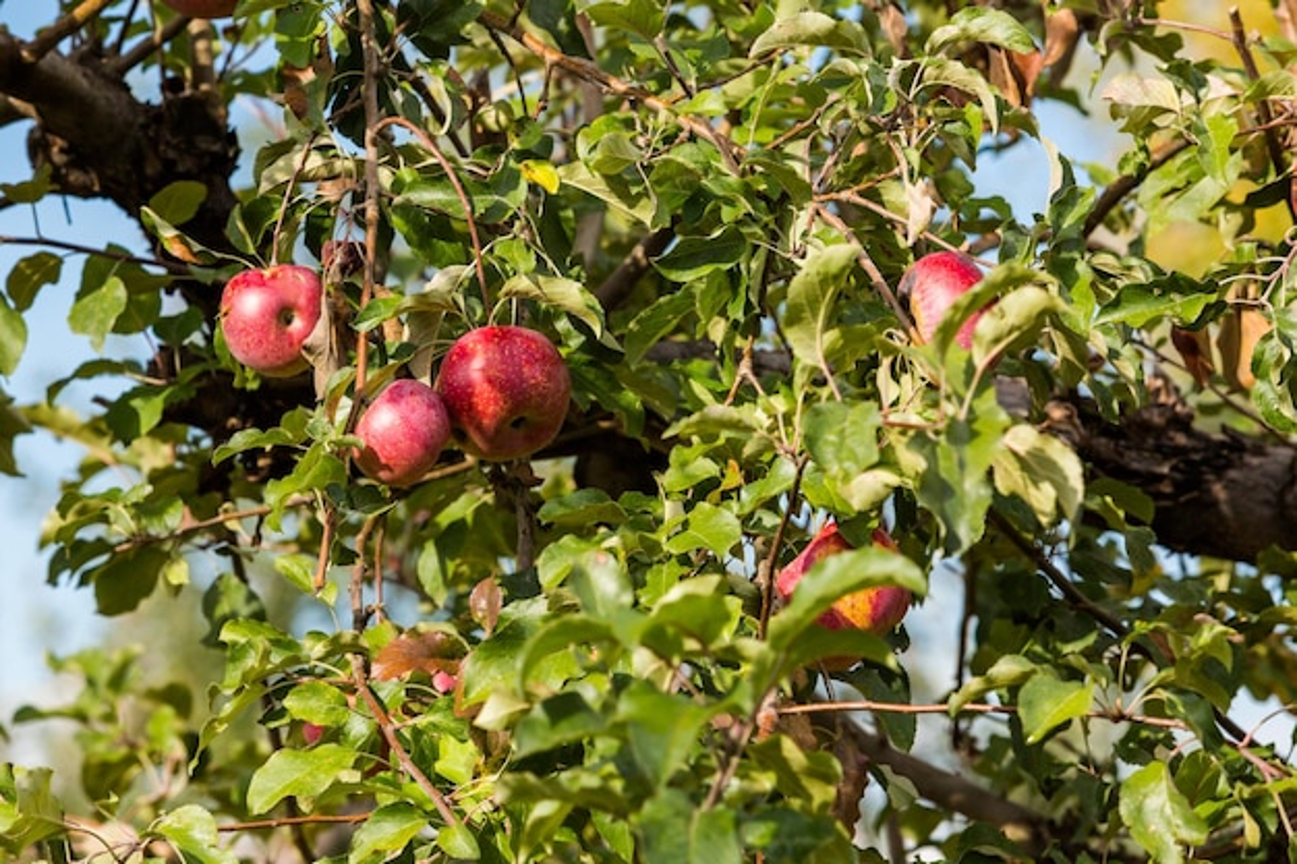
> Can you estimate how far the thin twig at (614, 85) is from the ripe red apple at (850, 606)? Reply in plain English.
Somewhere around 0.41 m.
> Along the viewing direction, how far away is the green leaf at (956, 475)? Reply in plain English.
About 1.20 m.
> Estimate depth: the thin twig at (614, 85). Reply in plain English.
It's 1.69 m away.
> Now find how far the green leaf at (956, 475) is from point (13, 65). Reply in plain English.
Estimated: 0.95 m.
